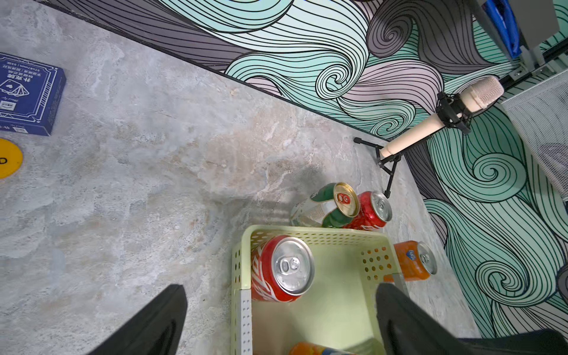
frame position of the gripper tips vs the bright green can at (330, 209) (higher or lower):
lower
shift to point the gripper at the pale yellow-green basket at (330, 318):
84 mm to the right; 254 mm down
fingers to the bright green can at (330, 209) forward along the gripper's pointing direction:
184 mm
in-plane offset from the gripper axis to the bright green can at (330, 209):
74 mm to the right; 80 mm down
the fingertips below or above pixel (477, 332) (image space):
above
